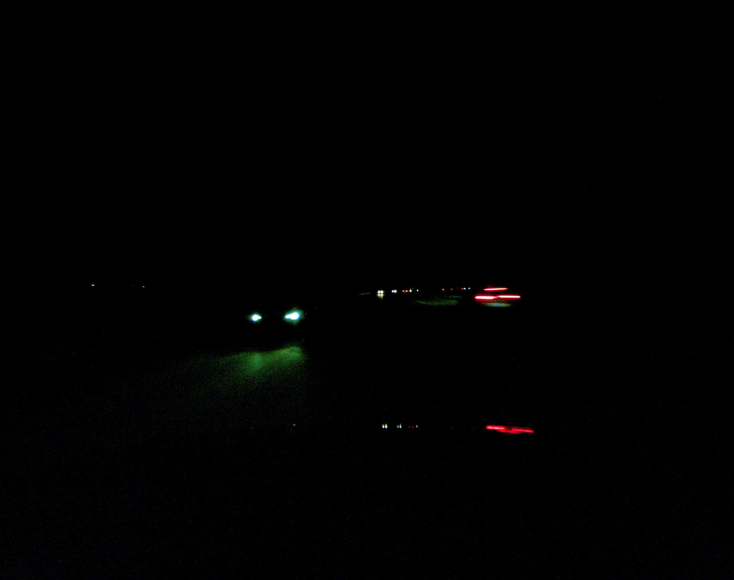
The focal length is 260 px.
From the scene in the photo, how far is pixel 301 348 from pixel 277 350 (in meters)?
0.67

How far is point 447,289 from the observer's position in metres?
33.5

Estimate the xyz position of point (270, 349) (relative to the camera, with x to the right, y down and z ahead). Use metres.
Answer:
(-2.92, 1.68, 7.70)

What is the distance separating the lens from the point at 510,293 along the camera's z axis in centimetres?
1205

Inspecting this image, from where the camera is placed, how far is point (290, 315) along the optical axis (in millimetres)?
9251

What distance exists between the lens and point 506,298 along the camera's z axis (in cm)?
1190

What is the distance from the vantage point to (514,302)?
11.9m

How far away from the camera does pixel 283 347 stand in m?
7.87

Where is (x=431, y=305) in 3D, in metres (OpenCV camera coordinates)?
(5.01, 1.01, 20.49)

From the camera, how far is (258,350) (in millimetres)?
7636

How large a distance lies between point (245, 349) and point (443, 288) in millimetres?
29300

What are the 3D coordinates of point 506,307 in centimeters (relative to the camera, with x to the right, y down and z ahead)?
(636, 68, 1185)

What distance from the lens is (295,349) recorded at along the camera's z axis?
7.44 meters

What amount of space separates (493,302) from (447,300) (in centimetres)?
1331

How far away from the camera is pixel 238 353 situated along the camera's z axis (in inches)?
284
